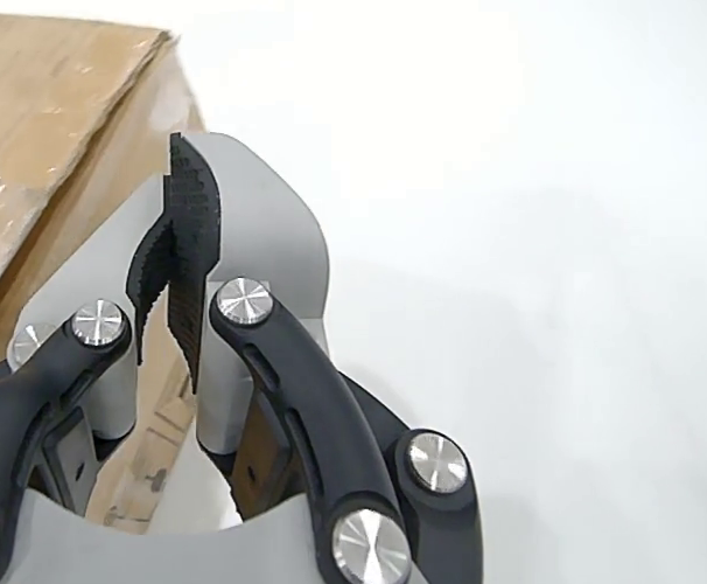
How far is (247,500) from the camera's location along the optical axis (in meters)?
0.10

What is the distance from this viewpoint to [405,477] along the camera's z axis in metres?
0.08

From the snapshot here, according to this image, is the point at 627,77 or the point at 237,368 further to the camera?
the point at 627,77

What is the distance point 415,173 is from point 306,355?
23.8 centimetres

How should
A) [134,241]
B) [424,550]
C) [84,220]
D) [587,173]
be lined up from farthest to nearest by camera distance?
[587,173] > [84,220] > [134,241] > [424,550]

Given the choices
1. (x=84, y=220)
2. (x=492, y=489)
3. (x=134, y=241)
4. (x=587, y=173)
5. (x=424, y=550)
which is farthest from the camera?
(x=587, y=173)

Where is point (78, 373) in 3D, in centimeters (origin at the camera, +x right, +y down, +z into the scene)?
(-3.9, 1.3, 7.6)

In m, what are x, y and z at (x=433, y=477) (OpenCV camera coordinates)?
(0.008, 0.023, 0.081)

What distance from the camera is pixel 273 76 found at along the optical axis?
1.120 feet

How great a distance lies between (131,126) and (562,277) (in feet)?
0.70

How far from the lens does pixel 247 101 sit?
13.18 inches

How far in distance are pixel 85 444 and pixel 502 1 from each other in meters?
0.36

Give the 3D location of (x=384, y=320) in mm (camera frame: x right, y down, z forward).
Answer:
(10, 15, 280)

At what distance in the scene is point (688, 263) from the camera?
0.29 metres

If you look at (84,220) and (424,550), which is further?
(84,220)

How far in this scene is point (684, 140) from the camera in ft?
1.02

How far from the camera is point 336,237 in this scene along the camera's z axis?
0.30 metres

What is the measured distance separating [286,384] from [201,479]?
0.20m

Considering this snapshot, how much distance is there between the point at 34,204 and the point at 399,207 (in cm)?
20.8

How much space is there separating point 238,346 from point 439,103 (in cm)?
27.3

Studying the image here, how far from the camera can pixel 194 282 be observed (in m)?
0.11

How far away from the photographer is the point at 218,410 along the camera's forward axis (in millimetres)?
96
